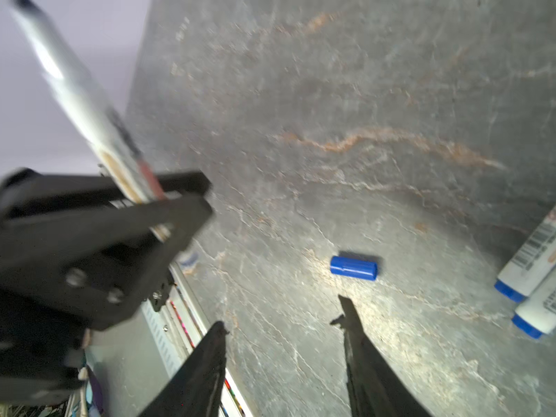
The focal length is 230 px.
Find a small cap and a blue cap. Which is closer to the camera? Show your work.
Small cap: pixel (517, 320), depth ≈ 12.6 cm
Blue cap: pixel (355, 268), depth ≈ 17.9 cm
Compare the depths: 12.6 < 17.9
Closer to the camera: small cap
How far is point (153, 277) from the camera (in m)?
0.12
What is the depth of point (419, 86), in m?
0.16
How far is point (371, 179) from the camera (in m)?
0.18
